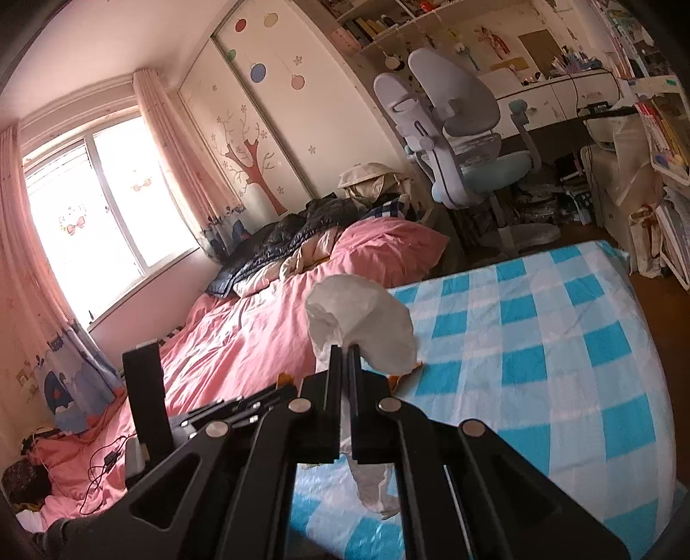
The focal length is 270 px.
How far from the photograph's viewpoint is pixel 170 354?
3.391ft

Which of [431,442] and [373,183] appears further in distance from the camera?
[373,183]

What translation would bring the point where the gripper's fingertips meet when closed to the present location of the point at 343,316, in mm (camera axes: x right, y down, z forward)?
(-2, -23, 0)

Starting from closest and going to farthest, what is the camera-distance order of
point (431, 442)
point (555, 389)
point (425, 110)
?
point (431, 442) < point (555, 389) < point (425, 110)

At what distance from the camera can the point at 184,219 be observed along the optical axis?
142.1 cm

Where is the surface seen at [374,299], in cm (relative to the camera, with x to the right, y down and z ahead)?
(1.5, 0.5, 13.5)

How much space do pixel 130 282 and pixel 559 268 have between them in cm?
191.5

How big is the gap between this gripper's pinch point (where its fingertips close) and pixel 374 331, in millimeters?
21

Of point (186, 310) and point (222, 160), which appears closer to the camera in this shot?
point (186, 310)

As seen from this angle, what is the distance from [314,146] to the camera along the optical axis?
1.347 m

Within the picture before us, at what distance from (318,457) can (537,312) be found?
1.162 ft

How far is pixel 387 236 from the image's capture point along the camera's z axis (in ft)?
2.806

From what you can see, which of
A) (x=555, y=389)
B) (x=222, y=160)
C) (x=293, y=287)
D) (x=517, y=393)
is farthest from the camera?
(x=222, y=160)

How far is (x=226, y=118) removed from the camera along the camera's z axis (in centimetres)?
143.4

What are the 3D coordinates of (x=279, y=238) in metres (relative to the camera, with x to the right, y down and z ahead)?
(-0.325, -0.251, 1.275)

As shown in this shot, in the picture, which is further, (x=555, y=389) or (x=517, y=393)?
(x=517, y=393)

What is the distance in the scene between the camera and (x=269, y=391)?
9.24 inches

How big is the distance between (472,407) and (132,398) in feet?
1.005

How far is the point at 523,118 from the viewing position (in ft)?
1.764

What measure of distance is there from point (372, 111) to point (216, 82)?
1.208 metres

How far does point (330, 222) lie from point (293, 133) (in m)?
0.771

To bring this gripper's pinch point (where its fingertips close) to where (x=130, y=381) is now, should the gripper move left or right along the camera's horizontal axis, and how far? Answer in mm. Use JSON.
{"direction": "left", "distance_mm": 132}

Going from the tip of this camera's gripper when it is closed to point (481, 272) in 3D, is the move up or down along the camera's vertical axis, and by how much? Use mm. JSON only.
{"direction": "up", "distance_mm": 68}

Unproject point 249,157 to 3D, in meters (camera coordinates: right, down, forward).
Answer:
(-0.646, -0.899, 1.556)

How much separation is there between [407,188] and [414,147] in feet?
1.105

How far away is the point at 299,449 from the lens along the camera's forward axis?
66 mm

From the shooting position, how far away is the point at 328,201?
4.065ft
